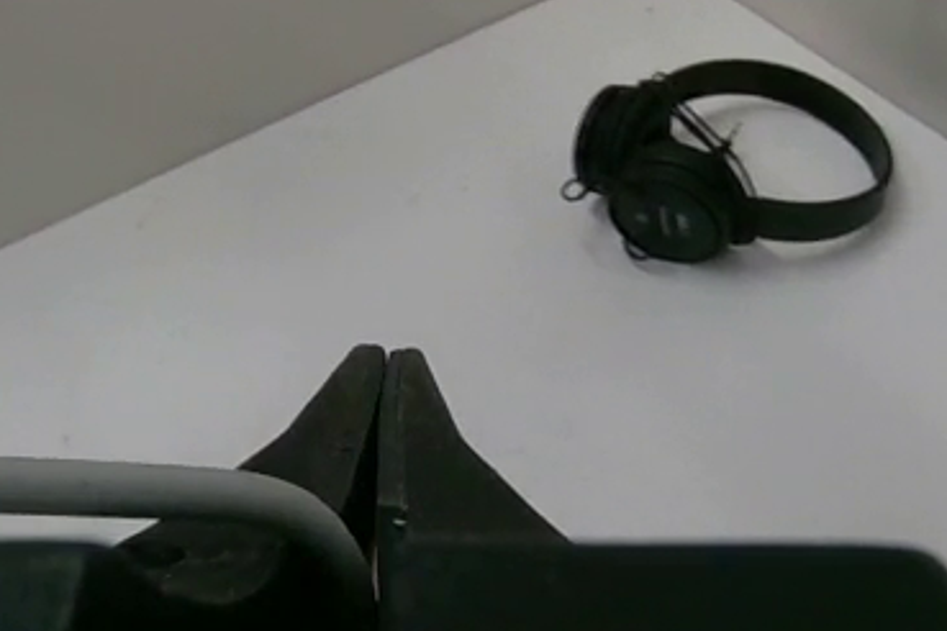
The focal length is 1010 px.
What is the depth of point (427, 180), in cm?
66.8
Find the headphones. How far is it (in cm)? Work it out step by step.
Location: (686, 203)
Edges: (567, 184), (880, 131)
Apparent span = √((880 − 567)² + (184 − 131)²) = 317 px
True span ≈ 17.8 cm
Distance from the camera = focal length × true span / apparent span = 1010 × 17.8 / 317 = 56.7 cm
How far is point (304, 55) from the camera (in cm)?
74.7
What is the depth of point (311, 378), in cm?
57.0
